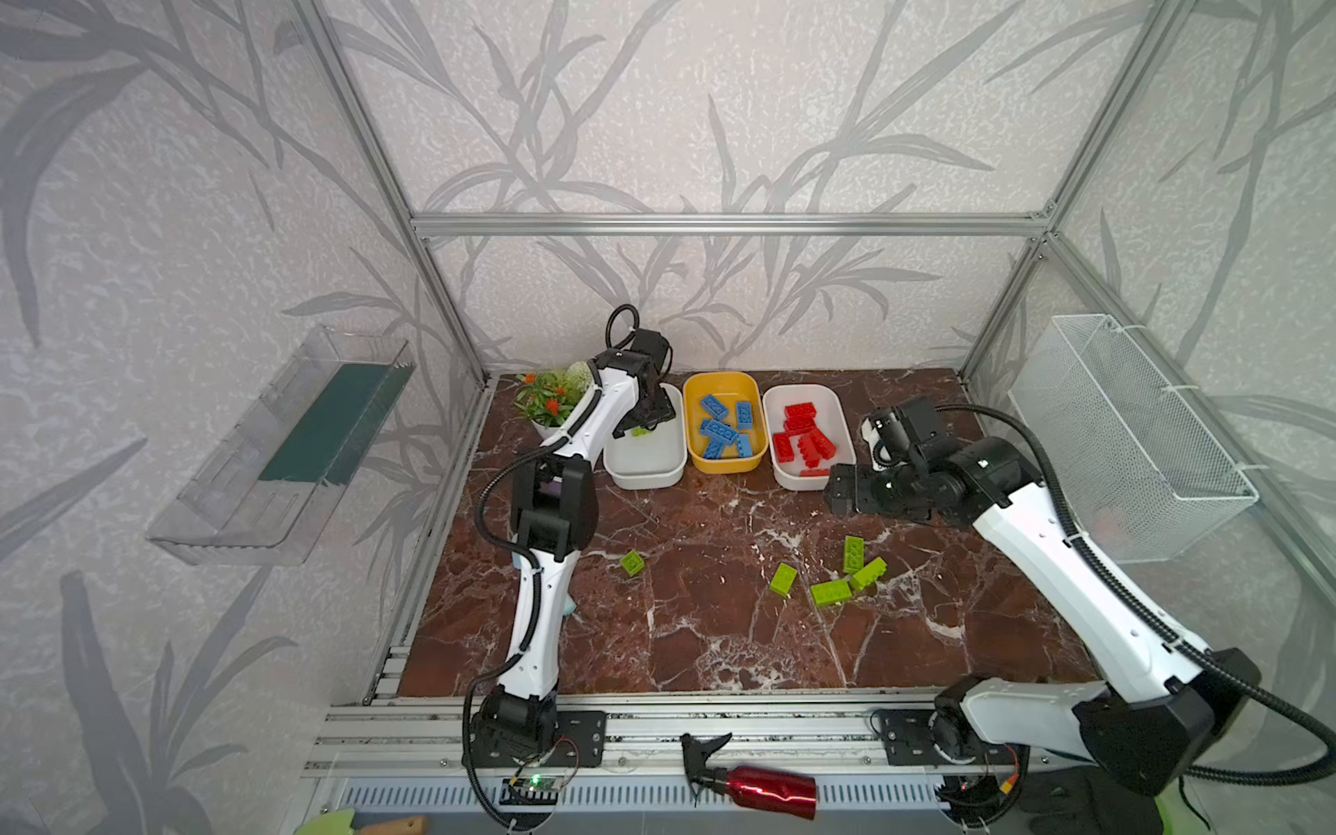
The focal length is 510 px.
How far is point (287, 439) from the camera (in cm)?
69.5
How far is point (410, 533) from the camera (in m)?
1.001
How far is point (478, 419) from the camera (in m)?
1.172
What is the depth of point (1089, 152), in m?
0.851
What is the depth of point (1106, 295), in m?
0.839
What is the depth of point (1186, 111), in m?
0.716
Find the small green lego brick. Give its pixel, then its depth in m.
(785, 577), 0.901 m
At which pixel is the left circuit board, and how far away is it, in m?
(541, 786), 0.713 m
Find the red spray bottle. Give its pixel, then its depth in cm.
(742, 785), 68.0 cm
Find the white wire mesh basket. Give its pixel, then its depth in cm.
(1155, 486), 62.2 cm
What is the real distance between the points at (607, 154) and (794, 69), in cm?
33.3
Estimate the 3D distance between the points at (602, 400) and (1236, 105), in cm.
89.8
